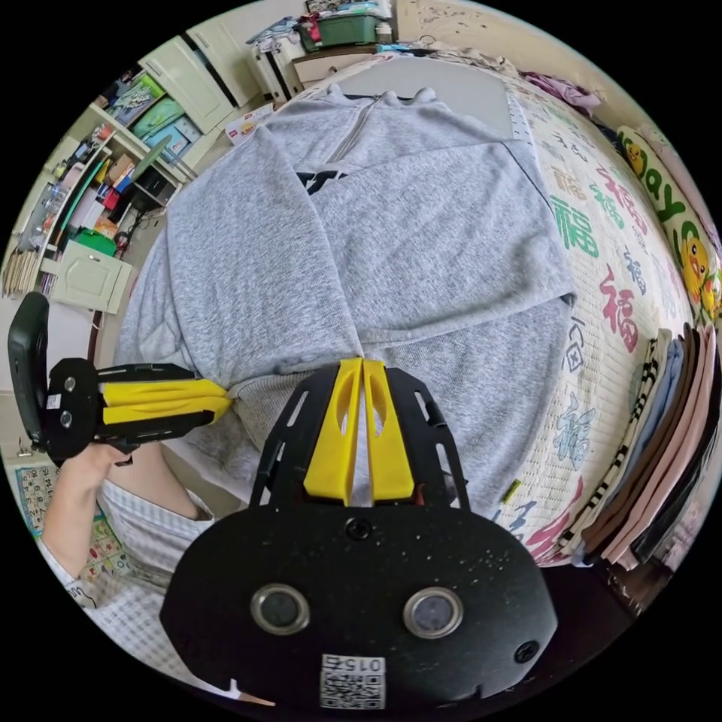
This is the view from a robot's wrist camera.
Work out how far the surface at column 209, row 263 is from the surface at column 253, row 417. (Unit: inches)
8.7 in

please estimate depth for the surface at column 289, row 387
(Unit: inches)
7.6 in

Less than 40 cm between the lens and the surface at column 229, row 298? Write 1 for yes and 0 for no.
1

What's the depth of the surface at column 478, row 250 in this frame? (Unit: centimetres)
19.6 cm

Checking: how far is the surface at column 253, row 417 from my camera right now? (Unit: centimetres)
20.3 cm

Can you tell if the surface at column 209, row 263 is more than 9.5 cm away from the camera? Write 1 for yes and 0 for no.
1

